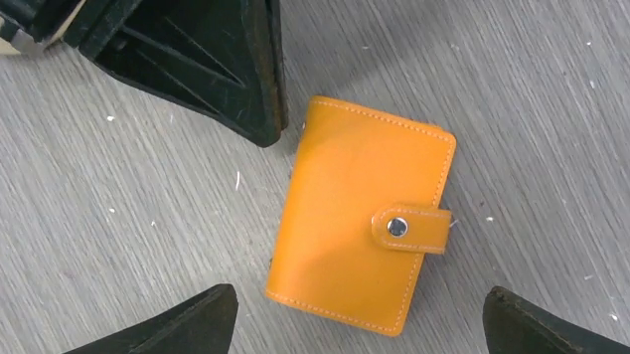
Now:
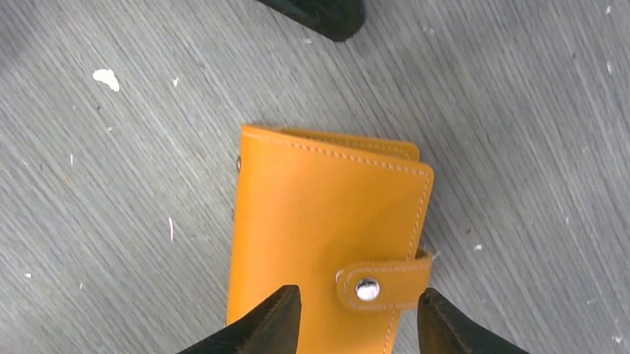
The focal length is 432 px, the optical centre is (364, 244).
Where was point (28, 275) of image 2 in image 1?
[112, 210]
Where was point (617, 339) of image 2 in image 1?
[614, 317]
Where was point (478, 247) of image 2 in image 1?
[490, 218]
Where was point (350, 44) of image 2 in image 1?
[396, 52]
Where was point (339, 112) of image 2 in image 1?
[383, 100]
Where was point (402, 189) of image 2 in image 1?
[431, 151]
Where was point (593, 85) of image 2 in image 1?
[580, 95]
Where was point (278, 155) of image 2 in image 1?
[337, 116]
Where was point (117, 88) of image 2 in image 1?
hidden
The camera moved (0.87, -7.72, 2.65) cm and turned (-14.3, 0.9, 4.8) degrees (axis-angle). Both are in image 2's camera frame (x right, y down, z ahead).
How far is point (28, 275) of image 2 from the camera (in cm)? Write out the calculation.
Match in image 1: (112, 210)
Lens distortion: small
Corrected for the turn = (112, 210) rotated by (14.3, -0.9, -4.8) degrees = (84, 120)
Shift in y = 120 - 275 = -155 px
Pixels from centre = 120 - 244 = -124 px
Depth = (focal length * move down - pixels from centre * move ahead) / shift = (432 * (-7.72) - (-124) * 2.65) / (-155) = (-3335.04 - (-328.6)) / (-155) = -3006.44 / (-155) = 19.4 cm
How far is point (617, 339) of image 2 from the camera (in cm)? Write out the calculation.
Match in image 1: (614, 317)
Lens distortion: small
Corrected for the turn = (614, 317) rotated by (14.3, -0.9, -4.8) degrees = (605, 188)
Shift in y = 188 - 339 = -151 px
Pixels from centre = 188 - 244 = -56 px
Depth = (focal length * move down - pixels from centre * move ahead) / shift = (432 * (-7.72) - (-56) * 2.65) / (-151) = (-3335.04 - (-148.4)) / (-151) = -3186.64 / (-151) = 21.1 cm
